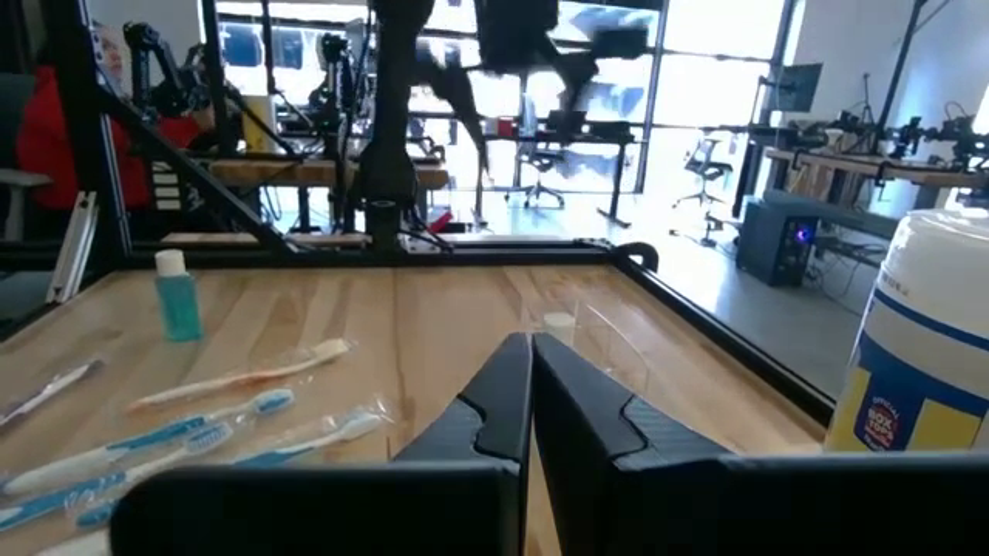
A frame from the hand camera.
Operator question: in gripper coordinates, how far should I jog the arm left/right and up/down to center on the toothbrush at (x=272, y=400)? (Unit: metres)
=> Move the gripper 0.186 metres left and 0.180 metres down.
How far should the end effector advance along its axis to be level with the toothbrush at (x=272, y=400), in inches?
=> 9.5 inches more.
